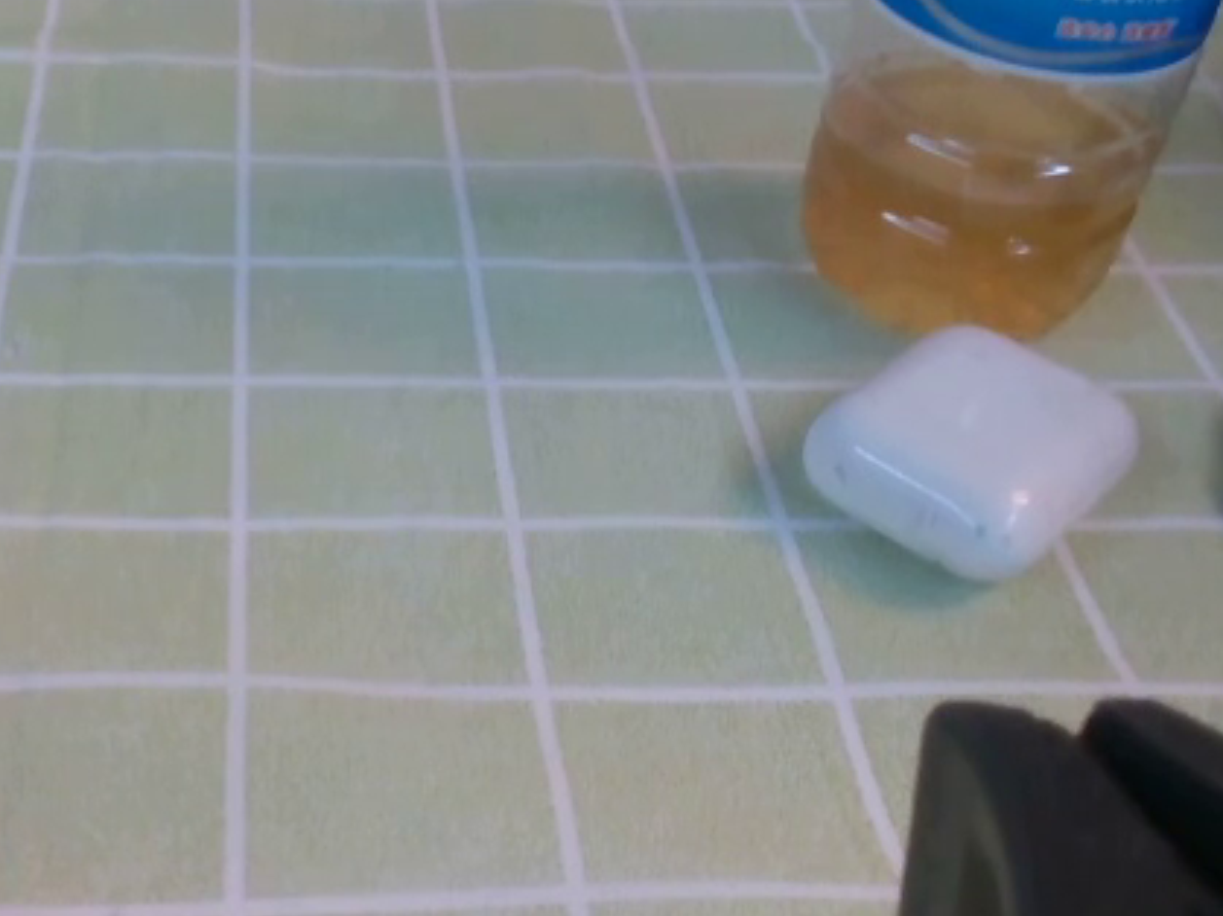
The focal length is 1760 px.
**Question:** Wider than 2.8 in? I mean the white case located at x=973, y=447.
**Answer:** No

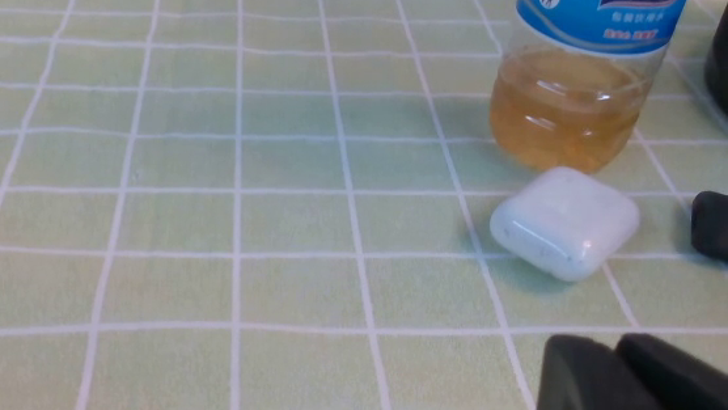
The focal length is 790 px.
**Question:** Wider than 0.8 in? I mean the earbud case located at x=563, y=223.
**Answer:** Yes

